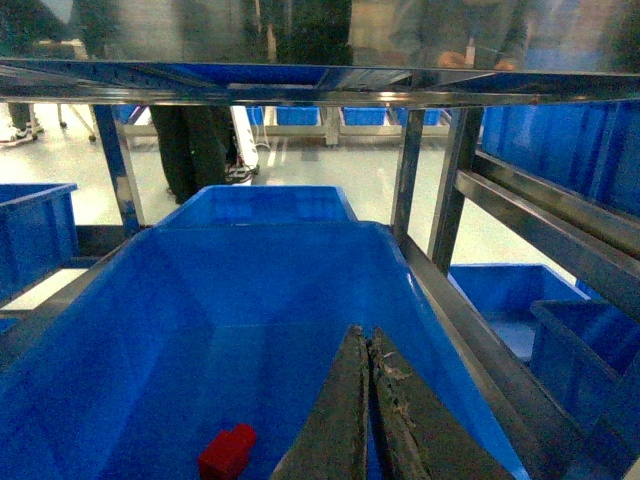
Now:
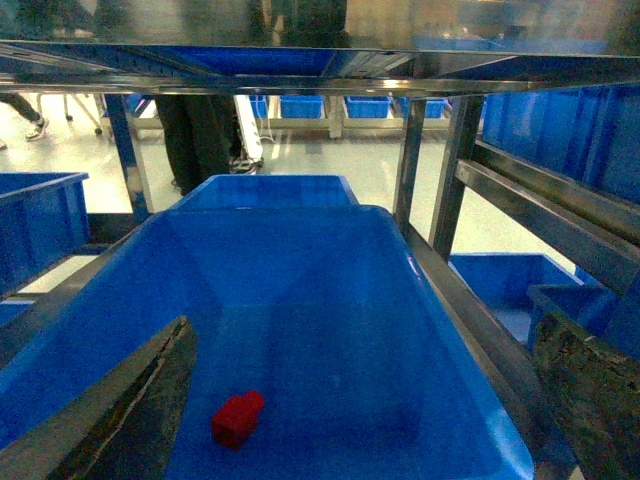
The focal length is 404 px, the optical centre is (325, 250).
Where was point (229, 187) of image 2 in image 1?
[223, 198]
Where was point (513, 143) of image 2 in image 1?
[514, 154]
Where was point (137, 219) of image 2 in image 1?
[128, 231]
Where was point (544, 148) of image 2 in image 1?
[547, 159]
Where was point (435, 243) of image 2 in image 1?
[434, 255]
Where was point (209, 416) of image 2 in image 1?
[197, 451]
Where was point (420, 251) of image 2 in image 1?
[419, 264]
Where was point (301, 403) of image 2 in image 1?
[296, 435]
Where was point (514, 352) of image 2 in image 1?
[521, 377]
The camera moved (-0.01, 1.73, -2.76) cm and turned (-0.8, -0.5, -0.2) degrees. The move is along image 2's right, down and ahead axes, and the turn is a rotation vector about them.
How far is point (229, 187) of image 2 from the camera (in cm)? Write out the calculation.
Match in image 1: (223, 198)
Lens distortion: small
With the camera's turn undone = (223, 198) rotated by (0.8, 0.5, 0.2) degrees = (227, 192)
Shift in y = 192 - 187 = 5 px, too small to triangulate
Estimated depth ~ 100.5 cm
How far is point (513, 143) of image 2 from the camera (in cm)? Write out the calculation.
Match in image 1: (514, 154)
Lens distortion: small
With the camera's turn undone = (514, 154) rotated by (0.8, 0.5, 0.2) degrees = (519, 148)
Shift in x = 519 - 513 = 6 px, too small to triangulate
Estimated depth ~ 85.8 cm
